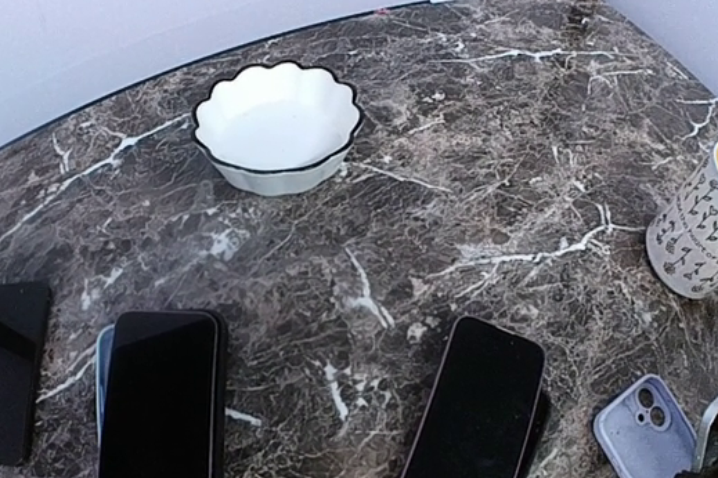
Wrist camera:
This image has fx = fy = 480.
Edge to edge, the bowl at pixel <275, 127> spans 13 centimetres.
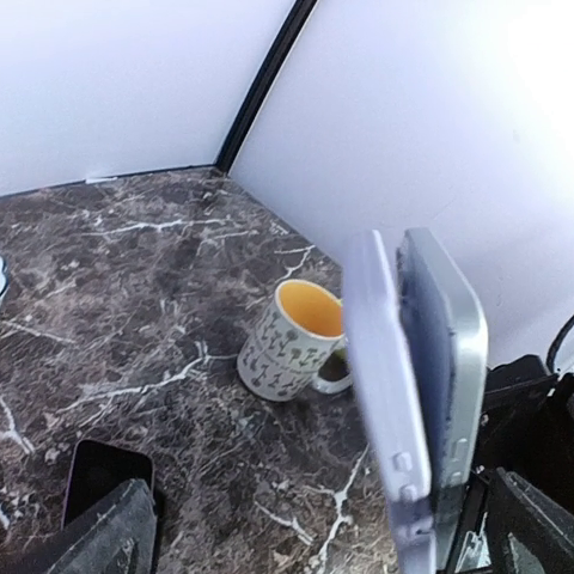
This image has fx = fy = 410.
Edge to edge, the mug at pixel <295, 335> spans 8 centimetres.
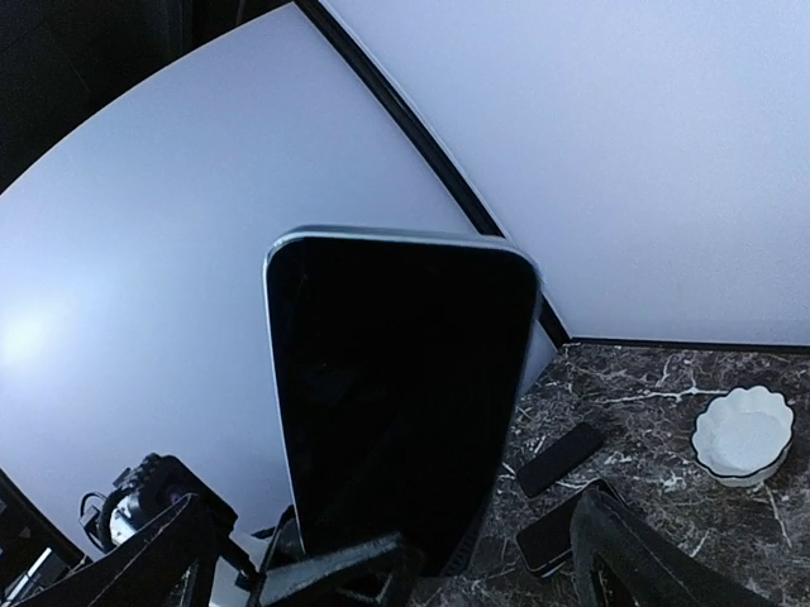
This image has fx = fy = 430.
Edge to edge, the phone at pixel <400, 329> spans 7 centimetres.
